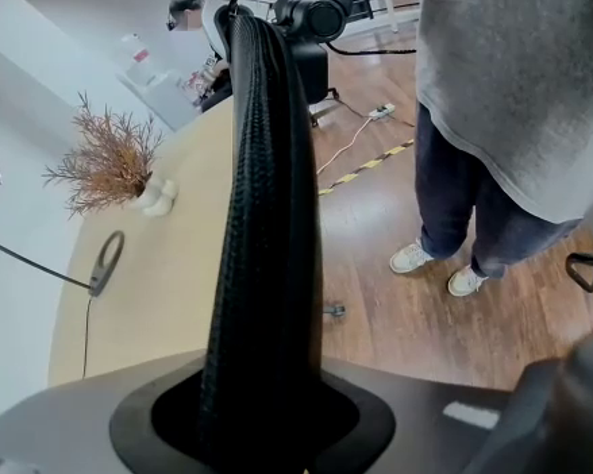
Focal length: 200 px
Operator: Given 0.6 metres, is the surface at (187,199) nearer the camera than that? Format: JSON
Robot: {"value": true}
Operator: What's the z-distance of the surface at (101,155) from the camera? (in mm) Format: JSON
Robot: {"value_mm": 254}
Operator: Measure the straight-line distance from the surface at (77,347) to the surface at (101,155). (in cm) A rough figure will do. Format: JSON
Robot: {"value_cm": 56}
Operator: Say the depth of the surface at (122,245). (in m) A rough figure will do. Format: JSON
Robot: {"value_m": 0.43}
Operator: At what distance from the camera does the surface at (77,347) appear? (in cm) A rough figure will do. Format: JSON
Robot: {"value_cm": 32}
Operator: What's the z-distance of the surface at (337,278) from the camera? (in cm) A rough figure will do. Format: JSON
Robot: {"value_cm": 99}
